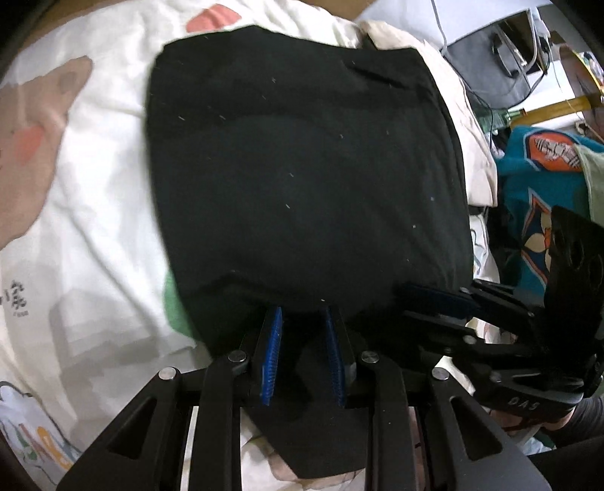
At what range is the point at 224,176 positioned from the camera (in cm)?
11.4

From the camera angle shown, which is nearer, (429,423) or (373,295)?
(429,423)

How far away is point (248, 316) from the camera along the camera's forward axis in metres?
0.12

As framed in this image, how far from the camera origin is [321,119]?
0.14 meters

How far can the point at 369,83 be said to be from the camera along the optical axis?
165 mm

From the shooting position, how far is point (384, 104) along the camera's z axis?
0.17 meters

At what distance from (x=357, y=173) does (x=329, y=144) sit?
1.07 inches

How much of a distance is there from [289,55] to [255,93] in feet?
0.19

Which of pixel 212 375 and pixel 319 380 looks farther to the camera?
pixel 319 380

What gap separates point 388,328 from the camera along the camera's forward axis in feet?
0.52

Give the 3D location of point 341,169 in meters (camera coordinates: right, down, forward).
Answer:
(0.026, -0.054, 0.142)

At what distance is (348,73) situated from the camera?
154 millimetres

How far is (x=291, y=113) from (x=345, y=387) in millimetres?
147

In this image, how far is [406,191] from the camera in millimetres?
168

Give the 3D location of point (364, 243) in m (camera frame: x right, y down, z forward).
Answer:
(0.042, -0.006, 0.149)

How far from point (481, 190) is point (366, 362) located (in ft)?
1.12

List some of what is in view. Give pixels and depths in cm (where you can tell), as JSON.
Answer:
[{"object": "cream printed bedsheet", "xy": [94, 196]}, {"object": "black garment", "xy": [302, 170], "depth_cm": 13.1}]

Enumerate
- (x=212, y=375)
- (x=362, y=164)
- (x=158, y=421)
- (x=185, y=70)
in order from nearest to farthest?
(x=158, y=421)
(x=212, y=375)
(x=185, y=70)
(x=362, y=164)
